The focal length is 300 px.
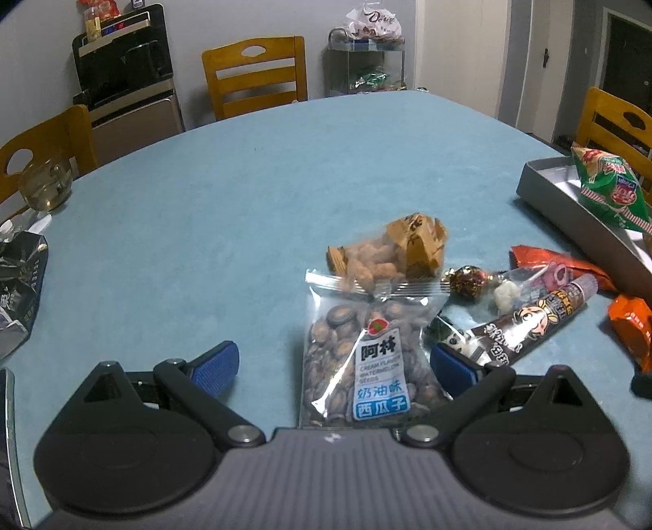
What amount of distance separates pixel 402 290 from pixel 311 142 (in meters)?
0.29

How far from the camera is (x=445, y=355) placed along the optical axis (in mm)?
119

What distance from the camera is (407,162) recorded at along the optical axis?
33.3cm

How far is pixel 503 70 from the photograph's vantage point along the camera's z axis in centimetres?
161.3

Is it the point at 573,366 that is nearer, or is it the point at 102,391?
the point at 102,391

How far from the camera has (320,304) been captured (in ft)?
0.53

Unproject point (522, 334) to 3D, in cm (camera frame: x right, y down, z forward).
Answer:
(11.7, 3.8, 15.5)

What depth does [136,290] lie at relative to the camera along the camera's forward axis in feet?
0.69

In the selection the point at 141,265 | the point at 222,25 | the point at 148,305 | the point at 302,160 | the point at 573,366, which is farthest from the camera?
the point at 222,25

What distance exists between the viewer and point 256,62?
3.262 ft

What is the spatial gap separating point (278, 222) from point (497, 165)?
290 mm

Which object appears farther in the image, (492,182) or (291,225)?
(492,182)

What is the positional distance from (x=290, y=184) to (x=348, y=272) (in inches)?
6.03

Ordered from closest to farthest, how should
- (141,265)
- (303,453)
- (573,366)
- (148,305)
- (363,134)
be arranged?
(303,453) → (573,366) → (148,305) → (141,265) → (363,134)

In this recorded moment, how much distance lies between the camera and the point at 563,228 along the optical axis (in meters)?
0.23

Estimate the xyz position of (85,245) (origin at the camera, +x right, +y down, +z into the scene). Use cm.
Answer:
(-28.1, -3.0, 26.2)

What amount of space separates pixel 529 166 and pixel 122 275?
40.8 cm

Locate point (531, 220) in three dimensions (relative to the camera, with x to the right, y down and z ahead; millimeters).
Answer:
(202, -51, 253)

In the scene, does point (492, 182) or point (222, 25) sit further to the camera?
point (222, 25)

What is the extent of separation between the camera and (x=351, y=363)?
13.7 cm

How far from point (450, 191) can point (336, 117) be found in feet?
0.88

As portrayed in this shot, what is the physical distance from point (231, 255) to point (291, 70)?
1166 millimetres

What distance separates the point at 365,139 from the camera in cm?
38.3
